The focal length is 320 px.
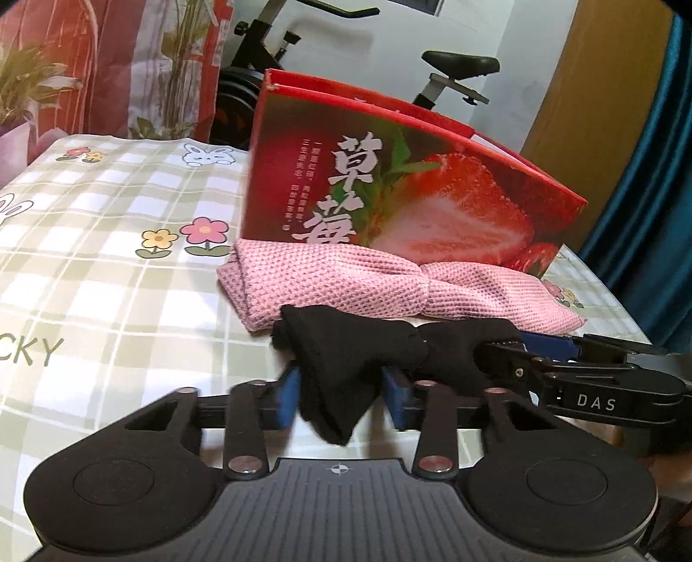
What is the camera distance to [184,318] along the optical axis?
18.0cm

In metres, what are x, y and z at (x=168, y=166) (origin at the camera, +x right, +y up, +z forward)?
(-0.208, 0.151, 0.328)

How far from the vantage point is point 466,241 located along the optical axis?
24.9cm

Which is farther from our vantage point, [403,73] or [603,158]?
[403,73]

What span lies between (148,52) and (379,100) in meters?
0.527

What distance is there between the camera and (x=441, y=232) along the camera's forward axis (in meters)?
0.237

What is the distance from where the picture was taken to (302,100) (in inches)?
6.15

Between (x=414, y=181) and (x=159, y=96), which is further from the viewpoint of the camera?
(x=159, y=96)

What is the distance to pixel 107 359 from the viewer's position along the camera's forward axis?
14.0 centimetres

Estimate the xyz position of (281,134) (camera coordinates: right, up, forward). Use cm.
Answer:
(-3.4, 9.0, 16.7)

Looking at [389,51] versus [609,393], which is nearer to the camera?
[609,393]

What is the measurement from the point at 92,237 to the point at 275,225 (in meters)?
0.160

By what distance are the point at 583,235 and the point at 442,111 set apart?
75.8cm

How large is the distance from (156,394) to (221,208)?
0.196 metres

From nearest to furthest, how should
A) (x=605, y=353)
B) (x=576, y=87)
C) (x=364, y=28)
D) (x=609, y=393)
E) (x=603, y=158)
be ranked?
(x=609, y=393) < (x=605, y=353) < (x=576, y=87) < (x=603, y=158) < (x=364, y=28)

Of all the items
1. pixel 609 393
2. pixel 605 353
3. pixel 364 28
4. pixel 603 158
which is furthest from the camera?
pixel 364 28

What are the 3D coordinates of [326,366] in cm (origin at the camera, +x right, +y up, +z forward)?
(-0.7, -3.3, 13.9)

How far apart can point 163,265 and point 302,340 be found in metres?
0.134

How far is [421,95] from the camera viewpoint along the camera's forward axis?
86.8 centimetres

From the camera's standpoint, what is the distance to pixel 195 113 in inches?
29.48

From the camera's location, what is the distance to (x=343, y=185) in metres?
0.197

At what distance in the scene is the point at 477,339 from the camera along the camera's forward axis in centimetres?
19.6

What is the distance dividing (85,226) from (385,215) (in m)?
0.251
